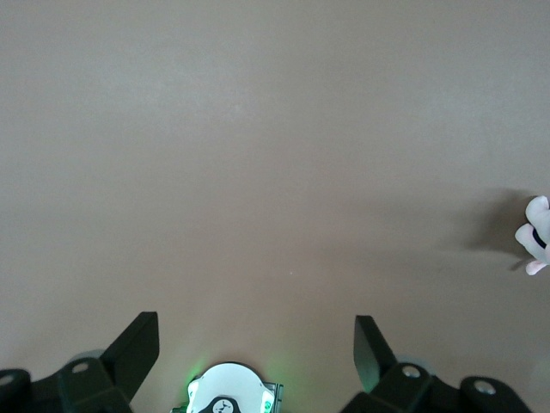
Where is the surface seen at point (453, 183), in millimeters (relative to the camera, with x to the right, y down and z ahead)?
(313, -47, 590)

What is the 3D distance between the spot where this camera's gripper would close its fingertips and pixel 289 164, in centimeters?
46.1

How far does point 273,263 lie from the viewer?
644 mm

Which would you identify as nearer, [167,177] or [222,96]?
[222,96]

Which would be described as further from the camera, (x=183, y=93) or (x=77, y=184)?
(x=77, y=184)

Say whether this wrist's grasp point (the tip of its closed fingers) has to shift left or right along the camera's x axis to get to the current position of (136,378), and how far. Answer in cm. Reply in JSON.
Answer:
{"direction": "left", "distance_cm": 4.5}

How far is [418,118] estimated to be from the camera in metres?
0.570

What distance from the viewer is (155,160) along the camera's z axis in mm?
616

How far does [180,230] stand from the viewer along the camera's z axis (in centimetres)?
64.2

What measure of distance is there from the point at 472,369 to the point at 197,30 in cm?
82.4

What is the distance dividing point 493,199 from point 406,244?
0.564ft

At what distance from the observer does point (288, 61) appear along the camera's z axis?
565mm

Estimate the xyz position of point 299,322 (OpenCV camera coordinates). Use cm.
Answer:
(4.4, 22.5, 66.7)

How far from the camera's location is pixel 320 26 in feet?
1.804

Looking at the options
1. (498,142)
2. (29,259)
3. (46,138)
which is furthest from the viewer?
(29,259)

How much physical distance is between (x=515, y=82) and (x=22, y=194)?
0.917 m

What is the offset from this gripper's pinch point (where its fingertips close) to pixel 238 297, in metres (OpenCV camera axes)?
(-0.068, 0.111, 0.500)

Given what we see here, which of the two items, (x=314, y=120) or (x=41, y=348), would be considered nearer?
(x=314, y=120)

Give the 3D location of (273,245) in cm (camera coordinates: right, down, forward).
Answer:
(-0.7, 6.7, 63.6)

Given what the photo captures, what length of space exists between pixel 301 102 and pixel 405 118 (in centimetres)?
18.1

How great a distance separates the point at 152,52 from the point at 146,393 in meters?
0.699

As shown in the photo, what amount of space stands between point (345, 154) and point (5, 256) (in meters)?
0.713

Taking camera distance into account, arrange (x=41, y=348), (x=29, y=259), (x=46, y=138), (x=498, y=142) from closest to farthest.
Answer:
(x=498, y=142) → (x=46, y=138) → (x=29, y=259) → (x=41, y=348)

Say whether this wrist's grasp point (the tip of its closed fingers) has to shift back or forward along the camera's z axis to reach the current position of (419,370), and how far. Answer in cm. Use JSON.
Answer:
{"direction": "back", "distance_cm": 6.0}

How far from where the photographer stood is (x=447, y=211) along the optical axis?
601 millimetres

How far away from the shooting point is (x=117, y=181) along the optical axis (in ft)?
2.063

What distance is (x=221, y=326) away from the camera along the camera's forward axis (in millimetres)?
681
